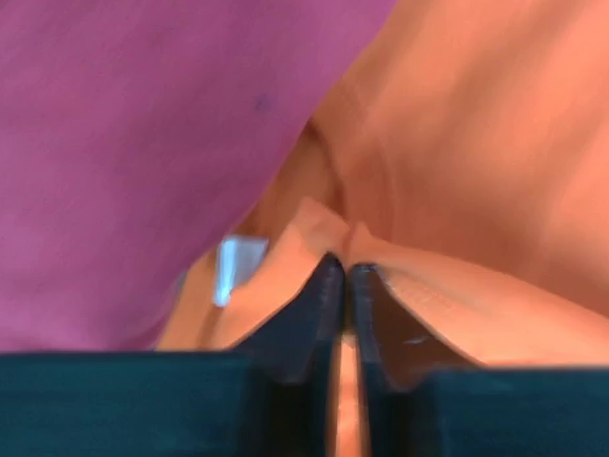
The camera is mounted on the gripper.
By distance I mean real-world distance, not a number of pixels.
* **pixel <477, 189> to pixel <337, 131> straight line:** 66 mm
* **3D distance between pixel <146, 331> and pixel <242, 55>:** 71 mm
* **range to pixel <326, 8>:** 127 mm
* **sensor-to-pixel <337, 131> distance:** 210 mm
